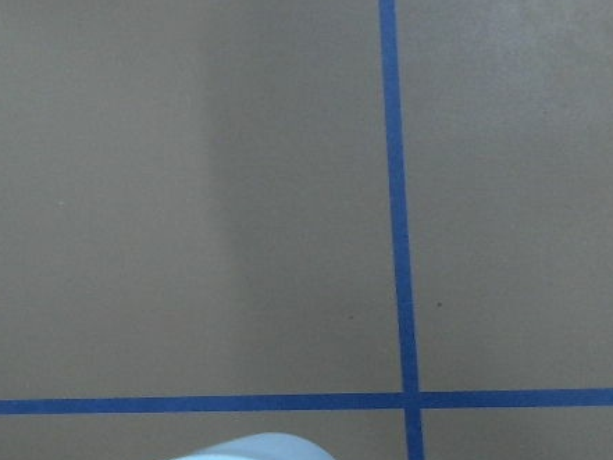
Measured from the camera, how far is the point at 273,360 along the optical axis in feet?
1.331

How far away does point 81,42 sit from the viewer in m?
0.452

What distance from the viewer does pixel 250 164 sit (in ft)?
1.370

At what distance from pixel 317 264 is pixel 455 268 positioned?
8.5 centimetres

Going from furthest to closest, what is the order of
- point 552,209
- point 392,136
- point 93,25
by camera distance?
point 93,25 > point 392,136 > point 552,209

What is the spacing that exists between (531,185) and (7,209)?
35.3 centimetres

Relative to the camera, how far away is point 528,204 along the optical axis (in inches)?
14.81

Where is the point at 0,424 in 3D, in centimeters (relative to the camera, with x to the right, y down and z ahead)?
(-21.4, 13.6, 44.8)

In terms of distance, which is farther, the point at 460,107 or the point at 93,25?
the point at 93,25

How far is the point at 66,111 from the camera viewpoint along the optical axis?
451mm

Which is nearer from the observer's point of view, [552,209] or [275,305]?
[552,209]

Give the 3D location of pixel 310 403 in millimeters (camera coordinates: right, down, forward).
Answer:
(3, 109, 398)

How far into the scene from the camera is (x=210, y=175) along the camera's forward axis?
423 millimetres

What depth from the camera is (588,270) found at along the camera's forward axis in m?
0.366

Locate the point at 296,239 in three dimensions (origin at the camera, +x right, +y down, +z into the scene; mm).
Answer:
(-6, 6, 407)

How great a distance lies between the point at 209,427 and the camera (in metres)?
0.412

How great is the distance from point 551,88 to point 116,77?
0.927ft

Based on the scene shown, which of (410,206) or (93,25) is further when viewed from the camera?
(93,25)

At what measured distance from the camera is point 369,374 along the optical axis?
39.1cm

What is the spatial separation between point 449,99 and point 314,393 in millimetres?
200

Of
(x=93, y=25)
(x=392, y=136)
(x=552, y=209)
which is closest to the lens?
(x=552, y=209)

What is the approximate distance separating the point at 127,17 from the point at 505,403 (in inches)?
13.85
